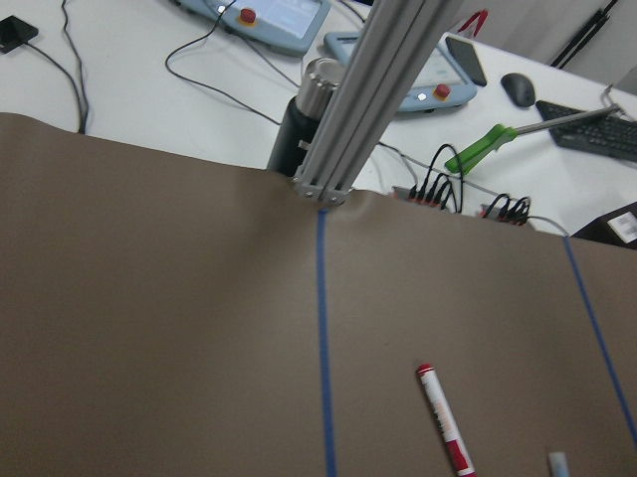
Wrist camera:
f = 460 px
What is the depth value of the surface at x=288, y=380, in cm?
45.2
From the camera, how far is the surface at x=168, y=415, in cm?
40.6
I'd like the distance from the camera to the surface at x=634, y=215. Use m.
0.784
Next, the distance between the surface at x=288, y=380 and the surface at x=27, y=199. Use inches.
12.5
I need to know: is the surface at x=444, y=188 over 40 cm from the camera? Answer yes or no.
yes
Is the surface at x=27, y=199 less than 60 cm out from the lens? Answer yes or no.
yes
